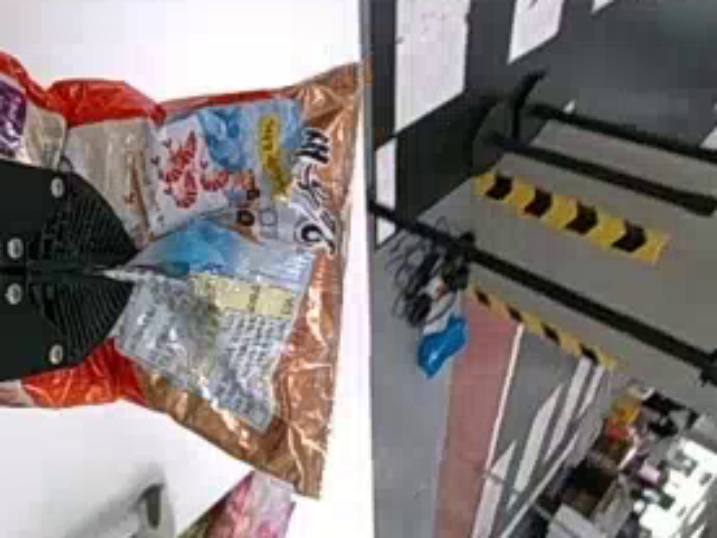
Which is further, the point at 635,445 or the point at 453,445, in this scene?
the point at 635,445

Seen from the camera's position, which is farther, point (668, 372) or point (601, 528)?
point (601, 528)

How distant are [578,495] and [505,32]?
10514 millimetres

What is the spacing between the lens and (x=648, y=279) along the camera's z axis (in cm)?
231.0

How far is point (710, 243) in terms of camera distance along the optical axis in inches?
87.20

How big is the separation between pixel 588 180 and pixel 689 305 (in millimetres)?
630

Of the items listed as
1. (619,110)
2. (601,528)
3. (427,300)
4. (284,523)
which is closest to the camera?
(284,523)

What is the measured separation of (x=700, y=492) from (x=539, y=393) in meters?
7.252

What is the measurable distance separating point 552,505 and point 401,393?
28.773 ft

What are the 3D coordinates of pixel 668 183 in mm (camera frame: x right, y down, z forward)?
(1370, -382, 2644)

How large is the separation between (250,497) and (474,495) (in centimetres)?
539.8

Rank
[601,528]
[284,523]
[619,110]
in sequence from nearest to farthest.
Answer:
[284,523] → [619,110] → [601,528]

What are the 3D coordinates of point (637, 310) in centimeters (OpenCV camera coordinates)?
(112.0, 16.9, 239.5)

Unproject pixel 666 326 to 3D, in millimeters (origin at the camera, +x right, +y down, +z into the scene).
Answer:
(1201, 226, 2336)

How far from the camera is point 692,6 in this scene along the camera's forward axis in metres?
3.971

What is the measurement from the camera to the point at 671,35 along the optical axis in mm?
3885

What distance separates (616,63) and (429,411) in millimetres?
2314

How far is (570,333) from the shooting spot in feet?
8.757

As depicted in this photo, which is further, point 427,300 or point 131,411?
point 427,300

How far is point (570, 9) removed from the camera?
2596 millimetres

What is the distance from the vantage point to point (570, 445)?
913.2 centimetres

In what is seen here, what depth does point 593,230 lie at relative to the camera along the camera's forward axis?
7.637 feet

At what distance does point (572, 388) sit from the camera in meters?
7.020
